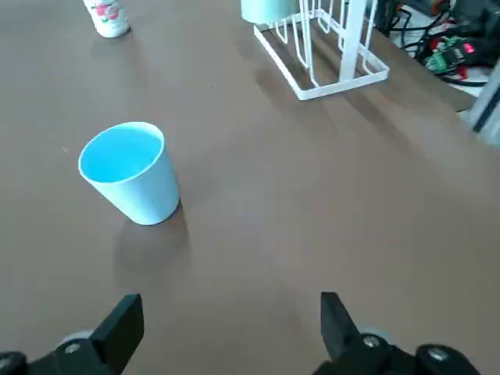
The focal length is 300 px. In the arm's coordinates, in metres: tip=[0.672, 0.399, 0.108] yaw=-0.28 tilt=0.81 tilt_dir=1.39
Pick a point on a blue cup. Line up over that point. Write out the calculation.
Blue cup: at (123, 162)
Going straight down, the gripper lands at: (254, 341)
Gap right in the image ~ -0.128 m
Gap up in the image ~ 0.160 m
Image right, in the arm's axes = (cos(yaw), sin(yaw)) = (cos(-0.28), sin(-0.28)) = (0.961, -0.276)
Image up, in the arm's axes = (-sin(yaw), cos(yaw)) = (0.276, 0.961)
Move = gap right * image right + gap up * image up = -0.128 * (0.961, -0.276) + 0.160 * (0.276, 0.961) = (-0.079, 0.189) m
Target = tip + move = (0.672, 0.399) + (-0.079, 0.189) = (0.593, 0.588) m
Length of the move = sqrt((-0.079)**2 + 0.189**2) = 0.205 m
Already lined up (within 0.02 m)? 0.205 >= 0.02, so no
